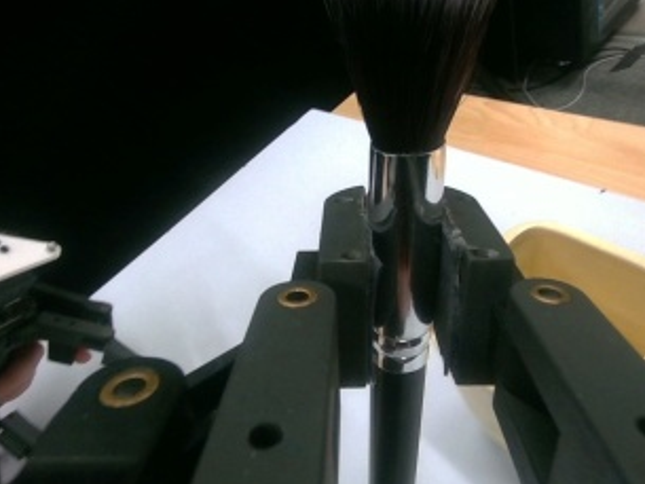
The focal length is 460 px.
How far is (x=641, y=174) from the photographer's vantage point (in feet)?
1.162

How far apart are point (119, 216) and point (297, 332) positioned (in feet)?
3.225

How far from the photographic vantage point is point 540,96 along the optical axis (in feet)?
4.965

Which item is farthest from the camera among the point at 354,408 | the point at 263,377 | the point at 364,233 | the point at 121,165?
the point at 121,165

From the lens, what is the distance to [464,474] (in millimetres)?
256

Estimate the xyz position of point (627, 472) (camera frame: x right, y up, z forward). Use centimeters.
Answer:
(2.9, -2.2, 4.2)

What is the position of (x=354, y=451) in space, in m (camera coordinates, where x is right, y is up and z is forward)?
(0.021, -0.135, 0.296)

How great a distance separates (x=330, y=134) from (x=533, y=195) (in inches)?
10.85

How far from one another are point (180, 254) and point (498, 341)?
1.624 feet

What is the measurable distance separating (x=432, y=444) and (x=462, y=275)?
23.3cm

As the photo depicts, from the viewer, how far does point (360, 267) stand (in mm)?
79

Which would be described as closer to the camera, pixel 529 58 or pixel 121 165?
pixel 121 165

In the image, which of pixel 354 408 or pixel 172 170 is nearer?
pixel 354 408

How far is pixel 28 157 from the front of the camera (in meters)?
0.859

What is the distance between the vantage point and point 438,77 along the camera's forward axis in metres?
0.075

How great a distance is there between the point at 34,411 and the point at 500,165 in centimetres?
49.6

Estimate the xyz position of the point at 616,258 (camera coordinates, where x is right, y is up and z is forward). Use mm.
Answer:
(124, -7, 184)

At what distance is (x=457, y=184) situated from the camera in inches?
16.30

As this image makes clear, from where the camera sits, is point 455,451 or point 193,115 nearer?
point 455,451

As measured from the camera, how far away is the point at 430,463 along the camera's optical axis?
10.56 inches

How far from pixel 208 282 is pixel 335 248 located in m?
0.417

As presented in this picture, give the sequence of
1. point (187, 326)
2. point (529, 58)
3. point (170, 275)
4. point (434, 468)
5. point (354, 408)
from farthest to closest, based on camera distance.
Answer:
1. point (529, 58)
2. point (170, 275)
3. point (187, 326)
4. point (354, 408)
5. point (434, 468)

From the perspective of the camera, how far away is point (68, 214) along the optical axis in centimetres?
91.6
